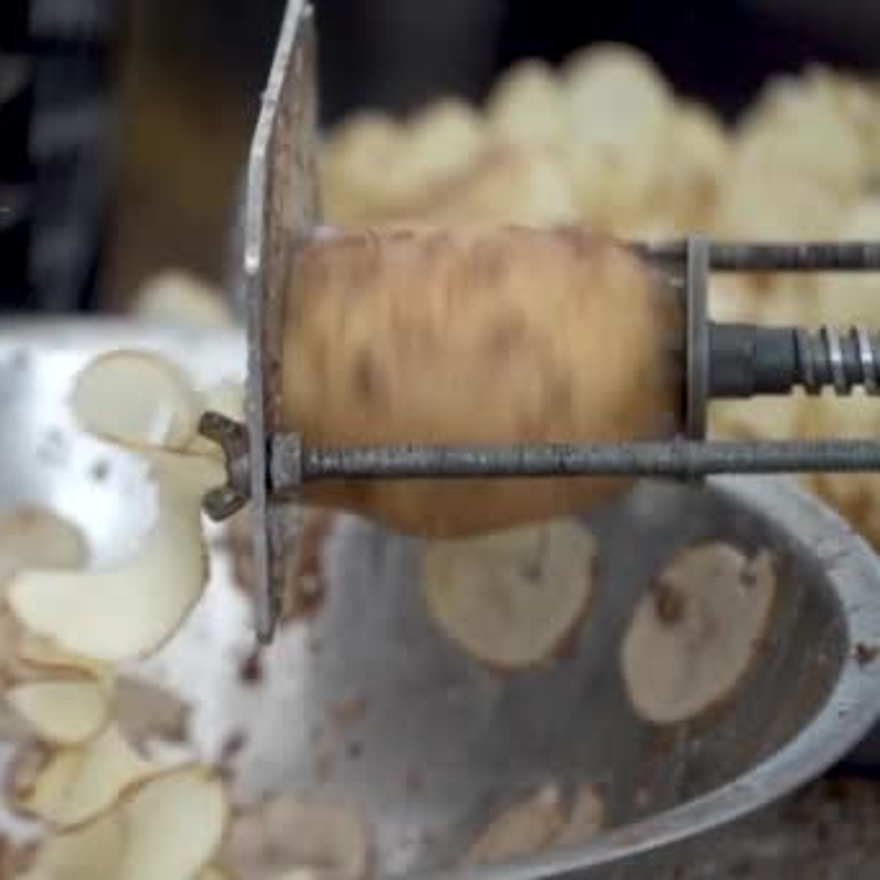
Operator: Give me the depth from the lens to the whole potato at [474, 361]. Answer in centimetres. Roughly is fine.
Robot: 85
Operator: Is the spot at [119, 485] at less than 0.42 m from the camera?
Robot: no
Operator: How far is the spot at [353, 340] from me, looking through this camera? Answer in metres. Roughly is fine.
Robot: 0.85
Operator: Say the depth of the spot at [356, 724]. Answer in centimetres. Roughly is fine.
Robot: 102
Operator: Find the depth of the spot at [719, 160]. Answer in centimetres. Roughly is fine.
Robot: 122
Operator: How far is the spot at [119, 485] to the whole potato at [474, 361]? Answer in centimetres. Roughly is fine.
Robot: 21
